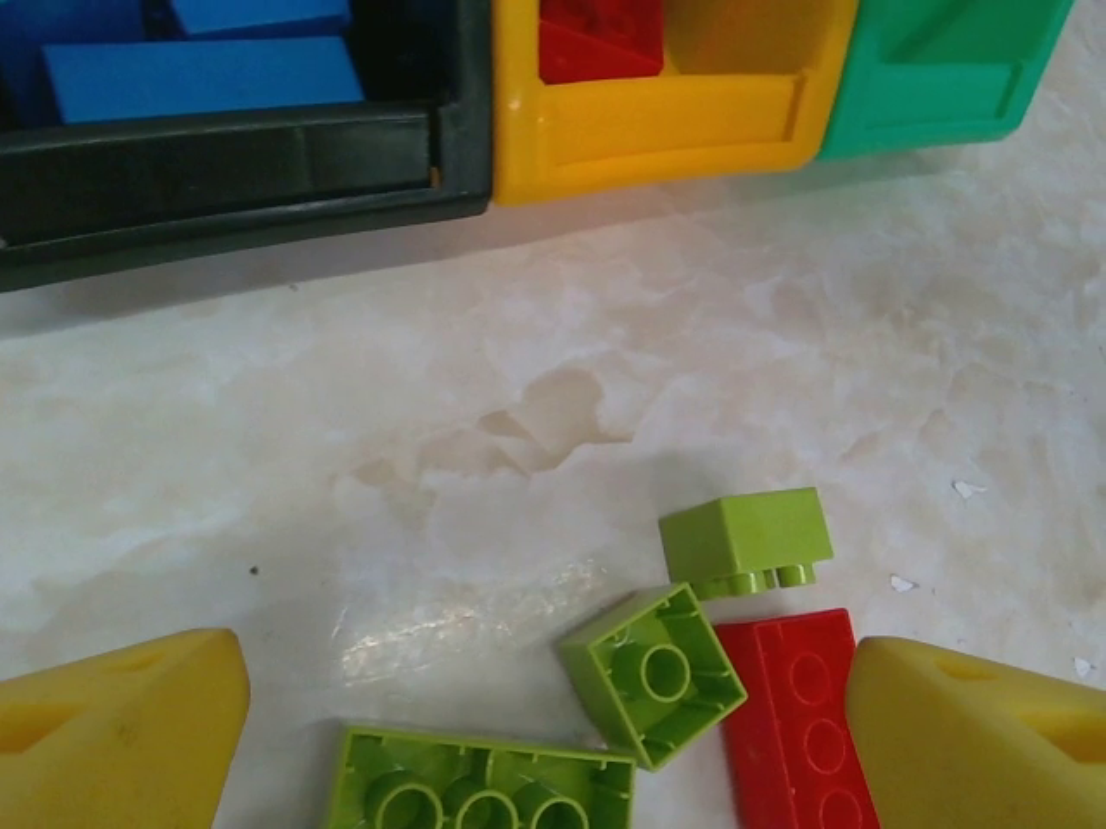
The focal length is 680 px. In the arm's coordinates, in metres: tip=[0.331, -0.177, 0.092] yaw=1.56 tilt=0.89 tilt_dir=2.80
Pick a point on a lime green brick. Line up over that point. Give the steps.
Lime green brick: at (401, 778)
Where the gripper would land: (424, 676)
Gap right in the picture: about -0.007 m
Gap up in the picture: about -0.020 m
Picture right, in the arm's axes = (cos(yaw), sin(yaw)) = (cos(1.56), sin(1.56)) = (0.011, 1.000)
Picture up, in the arm's axes = (-sin(yaw), cos(yaw)) = (-1.000, 0.011)
Move = gap right * picture right + gap up * picture up = -0.007 * (0.011, 1.000) + (-0.020) * (-1.000, 0.011) = (0.020, -0.007) m
Target = tip + move = (0.331, -0.177) + (0.020, -0.007) = (0.351, -0.184) m
Distance to move = sqrt(0.020^2 + (-0.007)^2) = 0.021 m
Lined up to begin with (within 0.02 m)? 0.021 >= 0.02, so no
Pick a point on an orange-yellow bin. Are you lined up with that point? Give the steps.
Orange-yellow bin: at (743, 95)
Where the gripper would land: (424, 676)
Gap right in the picture: about 0.074 m
Gap up in the picture: about 0.162 m
Picture right, in the arm's axes = (cos(yaw), sin(yaw)) = (cos(1.56), sin(1.56)) = (0.011, 1.000)
Picture up, in the arm's axes = (-sin(yaw), cos(yaw)) = (-1.000, 0.011)
Move = gap right * picture right + gap up * picture up = 0.074 * (0.011, 1.000) + 0.162 * (-1.000, 0.011) = (-0.161, 0.076) m
Target = tip + move = (0.331, -0.177) + (-0.161, 0.076) = (0.170, -0.101) m
Distance to move = sqrt((-0.161)^2 + 0.076^2) = 0.178 m
Lined up (within 0.02 m)? 0.178 >= 0.02, so no
